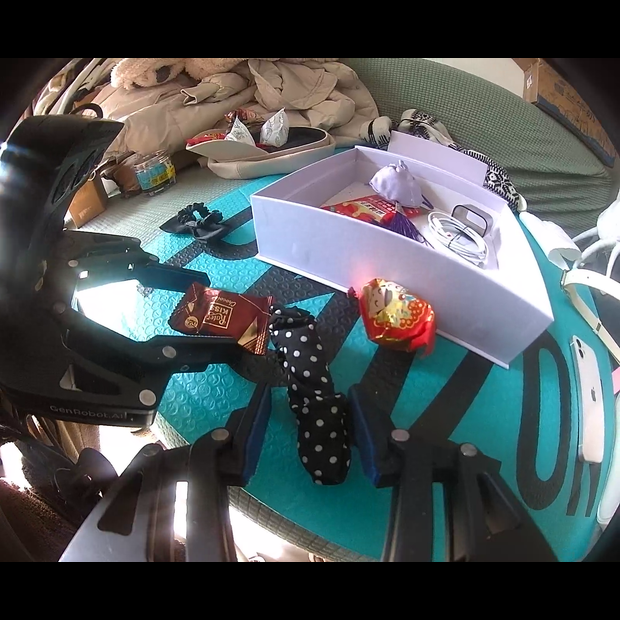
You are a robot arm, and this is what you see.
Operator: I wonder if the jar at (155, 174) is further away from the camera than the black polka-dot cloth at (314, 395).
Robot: Yes
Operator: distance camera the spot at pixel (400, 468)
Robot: 0.06 metres or so.
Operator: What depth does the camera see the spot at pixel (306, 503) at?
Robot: Roughly 0.09 metres.
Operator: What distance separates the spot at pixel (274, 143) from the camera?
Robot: It's about 0.32 metres away.
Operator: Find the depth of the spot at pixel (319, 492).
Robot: Somewhere near 0.10 metres.
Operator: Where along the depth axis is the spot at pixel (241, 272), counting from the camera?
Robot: Close to 0.19 metres.
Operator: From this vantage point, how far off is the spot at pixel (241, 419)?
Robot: Depth: 0.09 metres.
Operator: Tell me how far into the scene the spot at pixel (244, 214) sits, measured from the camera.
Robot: That's 0.24 metres.
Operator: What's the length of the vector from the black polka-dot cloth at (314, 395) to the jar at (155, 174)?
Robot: That's roughly 0.47 metres.
